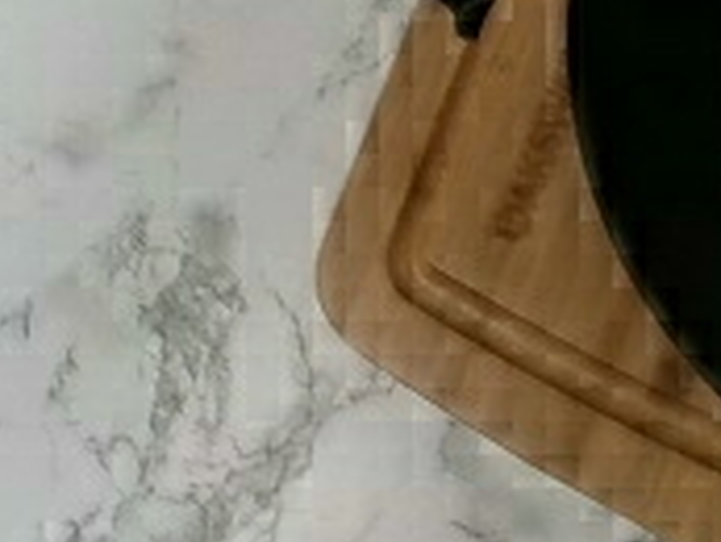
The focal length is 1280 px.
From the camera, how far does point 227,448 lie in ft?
0.984

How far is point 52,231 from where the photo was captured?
33.6cm

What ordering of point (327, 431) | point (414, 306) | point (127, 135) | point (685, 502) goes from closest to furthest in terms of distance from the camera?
point (685, 502), point (414, 306), point (327, 431), point (127, 135)

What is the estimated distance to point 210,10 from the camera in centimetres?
33.3

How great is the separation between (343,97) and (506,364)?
8.8cm

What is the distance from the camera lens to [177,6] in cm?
33.8

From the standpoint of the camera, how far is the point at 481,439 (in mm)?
275

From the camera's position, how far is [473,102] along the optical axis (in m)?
0.275

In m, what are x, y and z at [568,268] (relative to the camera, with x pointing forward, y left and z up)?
(0.257, -0.042, 0.000)

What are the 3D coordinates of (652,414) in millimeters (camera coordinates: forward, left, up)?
(244, -56, -27)

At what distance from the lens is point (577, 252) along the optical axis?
0.845 ft

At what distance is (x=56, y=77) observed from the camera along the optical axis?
0.349 meters

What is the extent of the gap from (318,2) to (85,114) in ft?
0.231

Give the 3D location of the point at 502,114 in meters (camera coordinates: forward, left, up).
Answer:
(0.272, -0.030, 0.033)

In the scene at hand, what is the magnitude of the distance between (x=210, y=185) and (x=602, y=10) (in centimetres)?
13.0

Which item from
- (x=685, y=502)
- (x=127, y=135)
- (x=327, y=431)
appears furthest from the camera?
(x=127, y=135)

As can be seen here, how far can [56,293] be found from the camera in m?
0.331

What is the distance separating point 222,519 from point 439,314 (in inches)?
2.89

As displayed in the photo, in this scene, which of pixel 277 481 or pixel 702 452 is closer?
pixel 702 452

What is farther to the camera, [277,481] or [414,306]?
[277,481]

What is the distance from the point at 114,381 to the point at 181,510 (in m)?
0.038

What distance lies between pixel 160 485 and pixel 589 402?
110 mm

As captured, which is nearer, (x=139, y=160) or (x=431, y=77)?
(x=431, y=77)
